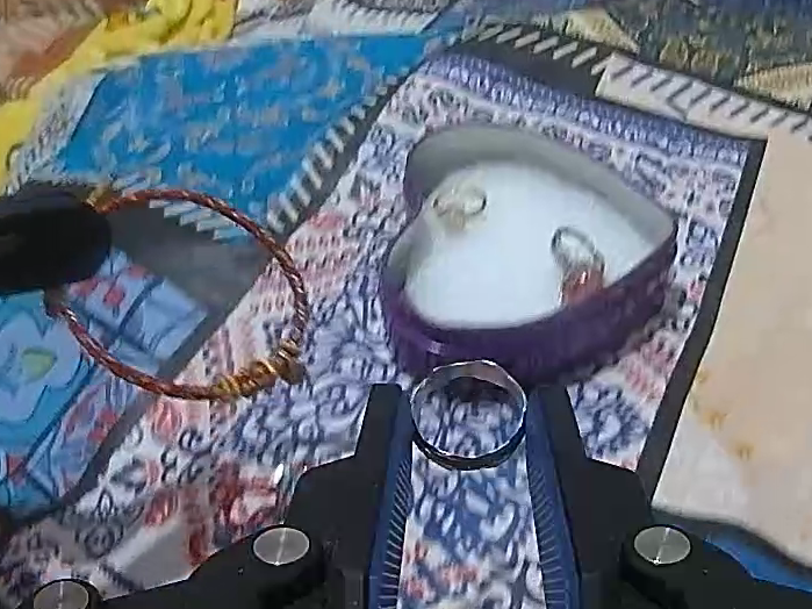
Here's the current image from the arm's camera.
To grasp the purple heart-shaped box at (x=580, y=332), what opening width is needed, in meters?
0.092 meters
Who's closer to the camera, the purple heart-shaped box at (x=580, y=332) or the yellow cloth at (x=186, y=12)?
The purple heart-shaped box
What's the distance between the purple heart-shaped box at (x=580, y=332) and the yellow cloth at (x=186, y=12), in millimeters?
645 millimeters
